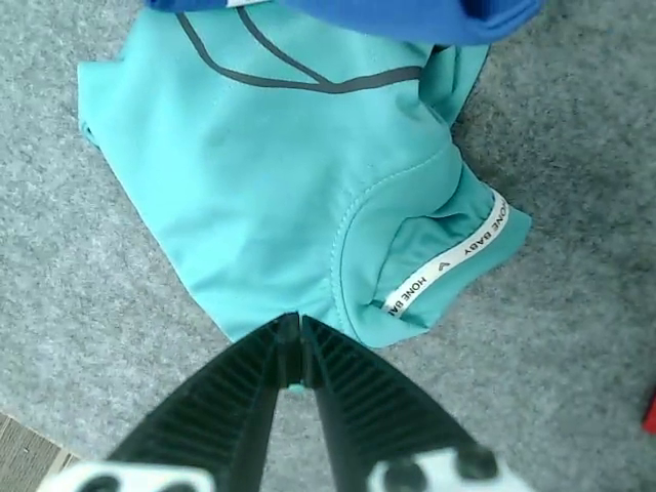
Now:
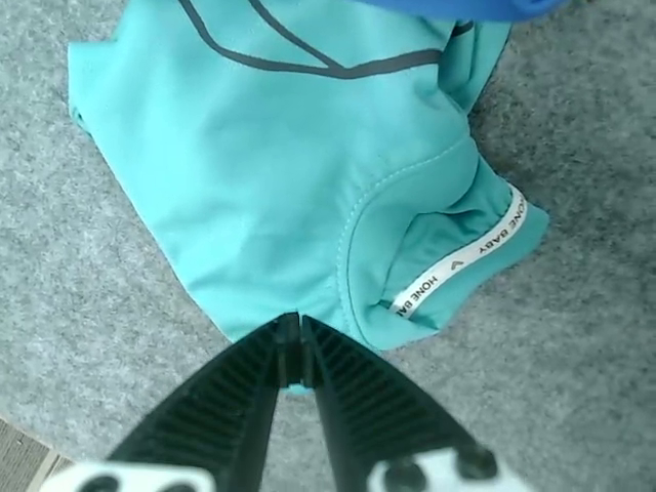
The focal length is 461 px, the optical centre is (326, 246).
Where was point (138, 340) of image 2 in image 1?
[144, 341]
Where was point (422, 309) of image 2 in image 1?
[413, 308]
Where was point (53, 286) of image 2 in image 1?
[63, 290]
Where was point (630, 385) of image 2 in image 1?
[614, 380]
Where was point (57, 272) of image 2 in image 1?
[67, 277]
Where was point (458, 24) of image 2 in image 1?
[436, 43]
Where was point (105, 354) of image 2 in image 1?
[112, 354]
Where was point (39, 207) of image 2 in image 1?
[50, 216]
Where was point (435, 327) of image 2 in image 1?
[425, 326]
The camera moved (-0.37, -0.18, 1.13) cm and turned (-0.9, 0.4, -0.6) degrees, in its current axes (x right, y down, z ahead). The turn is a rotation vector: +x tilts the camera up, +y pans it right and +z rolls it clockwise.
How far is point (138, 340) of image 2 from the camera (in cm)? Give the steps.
In image 1: (144, 341)
Lens distortion: small
Corrected for the turn = (144, 341) rotated by (0.9, -0.4, 0.6) degrees = (140, 332)
Parallax in y = 332 - 340 = -8 px, too small to triangulate
Depth: about 22.1 cm
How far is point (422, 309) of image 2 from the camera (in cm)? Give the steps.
In image 1: (413, 308)
Lens distortion: small
Corrected for the turn = (413, 308) rotated by (0.9, -0.4, 0.6) degrees = (409, 301)
Parallax in x = 409 - 422 = -13 px
Pixels from centre = 409 - 326 = 83 px
Depth = (focal length * move right - pixels from centre * move ahead) / parallax = (461 * (-0.37) - 83 * 1.13) / (-13) = (-170.57 - 93.79) / (-13) = -264.36 / (-13) = 20.3 cm
